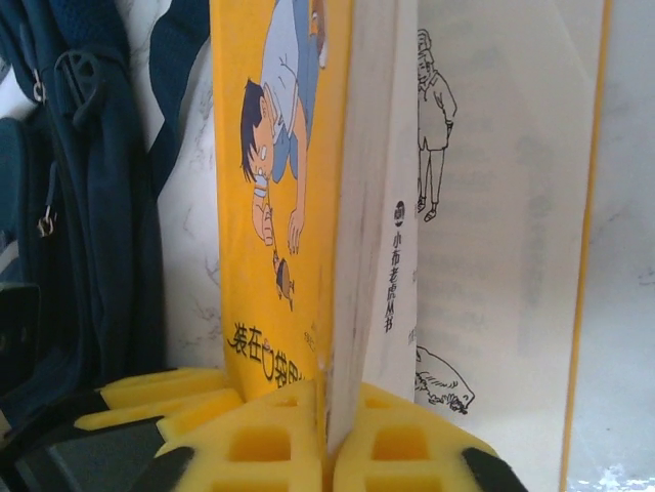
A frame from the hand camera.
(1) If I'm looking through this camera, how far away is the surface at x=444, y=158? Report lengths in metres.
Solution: About 0.128 m.
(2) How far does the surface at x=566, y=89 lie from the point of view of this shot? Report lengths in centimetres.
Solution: About 10.6 cm from the camera.
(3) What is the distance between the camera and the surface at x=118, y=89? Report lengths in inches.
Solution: I'd estimate 8.2 in.
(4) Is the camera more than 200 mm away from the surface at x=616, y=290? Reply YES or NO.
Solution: NO.
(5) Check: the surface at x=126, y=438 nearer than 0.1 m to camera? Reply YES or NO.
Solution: NO.
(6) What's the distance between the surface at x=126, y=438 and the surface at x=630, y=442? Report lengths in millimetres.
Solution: They're about 158 mm apart.
